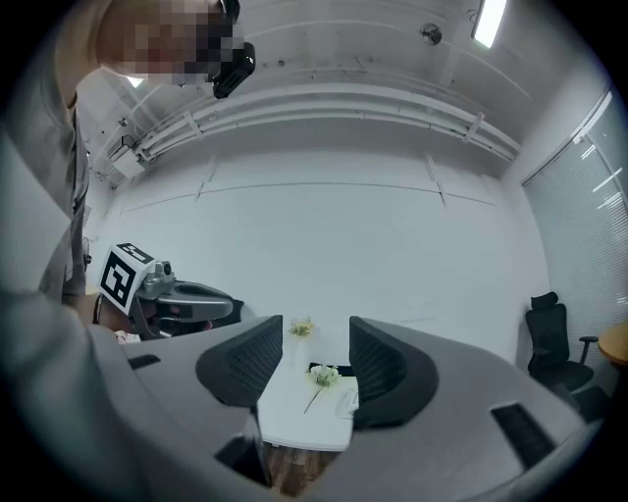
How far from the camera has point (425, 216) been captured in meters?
0.999

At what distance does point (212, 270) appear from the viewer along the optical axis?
3.321 ft

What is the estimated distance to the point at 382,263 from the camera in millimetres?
937

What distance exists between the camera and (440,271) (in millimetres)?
872

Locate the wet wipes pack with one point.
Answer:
[348, 401]

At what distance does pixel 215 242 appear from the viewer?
1079 millimetres

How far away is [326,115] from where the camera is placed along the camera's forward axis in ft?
3.365

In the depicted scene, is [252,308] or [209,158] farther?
[209,158]

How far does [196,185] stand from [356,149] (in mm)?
1728

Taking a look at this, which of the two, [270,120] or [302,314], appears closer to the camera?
[302,314]

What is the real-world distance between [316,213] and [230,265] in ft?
2.468

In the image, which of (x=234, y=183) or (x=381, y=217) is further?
(x=234, y=183)

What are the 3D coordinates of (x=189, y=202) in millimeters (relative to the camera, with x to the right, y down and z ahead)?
(-1317, -472, 1252)

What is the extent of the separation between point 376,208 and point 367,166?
0.458 meters

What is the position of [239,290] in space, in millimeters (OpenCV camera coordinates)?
(-527, 306, 954)

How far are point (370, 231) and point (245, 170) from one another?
1.287 meters

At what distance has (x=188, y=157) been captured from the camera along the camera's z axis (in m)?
1.538

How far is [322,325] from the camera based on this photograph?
86.2 cm
